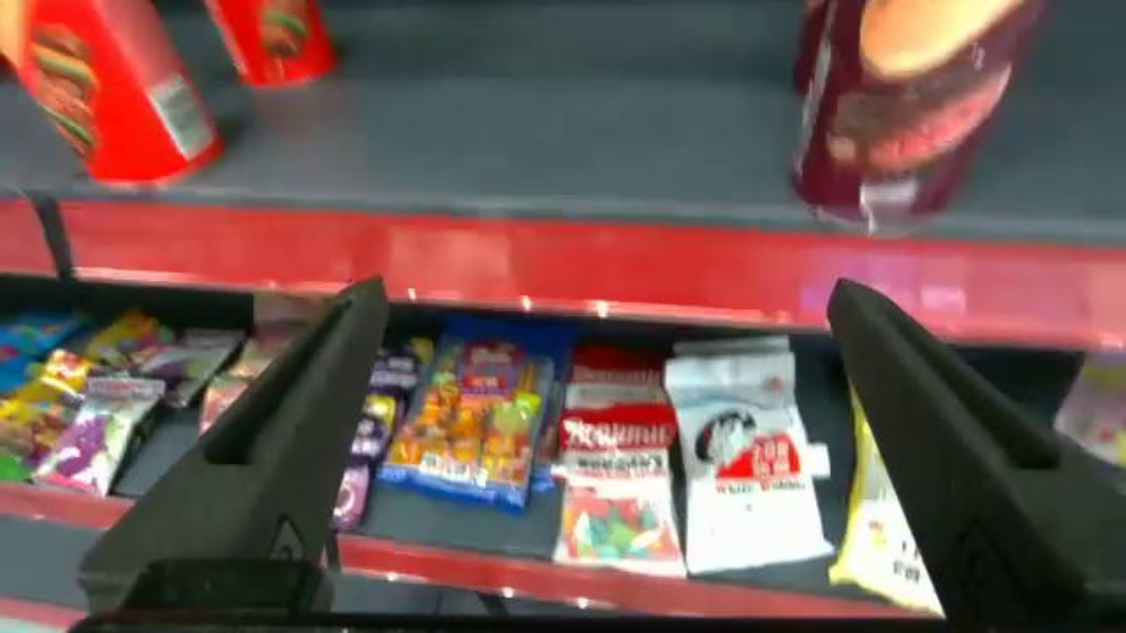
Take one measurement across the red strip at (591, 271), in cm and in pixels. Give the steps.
Physical size ≈ 4.0 cm
Endpoints: (589, 313), (594, 223)
Size in pixels = sqrt((594 - 589)^2 + (313 - 223)^2) = 90 px
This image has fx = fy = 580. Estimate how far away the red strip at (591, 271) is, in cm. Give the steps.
Depth = focal length * physical size / size in pixels = 580 * 4.0 / 90 = 25.8 cm
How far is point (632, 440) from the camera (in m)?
0.600
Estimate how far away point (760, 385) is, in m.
0.628
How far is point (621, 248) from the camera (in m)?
0.256
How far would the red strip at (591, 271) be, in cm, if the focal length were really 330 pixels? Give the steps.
Depth = focal length * physical size / size in pixels = 330 * 4.0 / 90 = 14.7 cm
